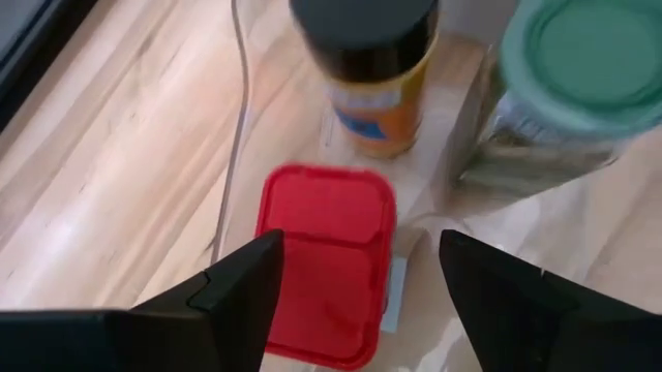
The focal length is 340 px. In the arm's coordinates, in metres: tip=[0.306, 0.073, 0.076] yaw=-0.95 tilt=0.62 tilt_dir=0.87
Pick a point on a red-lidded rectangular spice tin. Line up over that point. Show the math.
Red-lidded rectangular spice tin: pixel (323, 257)
Where the gripper would land: (364, 247)
Offset right in the image ≈ -0.015 m
Offset up in the image ≈ -0.003 m
Image right, in the arm's axes = (cos(yaw), sin(yaw)) = (cos(-0.95), sin(-0.95)) = (0.582, -0.813)
Image up, in the arm's axes = (-sin(yaw), cos(yaw)) = (0.813, 0.582)
Move = offset right × image right + offset up × image up = -0.015 × (0.582, -0.813) + (-0.003) × (0.813, 0.582) = (-0.011, 0.010) m
New position = tip + move = (0.306, 0.073) + (-0.011, 0.010) = (0.295, 0.083) m
Length of the move = √((-0.011)² + 0.010²) = 0.015 m
Lined up already (within 0.02 m)? 0.015 < 0.02, so yes
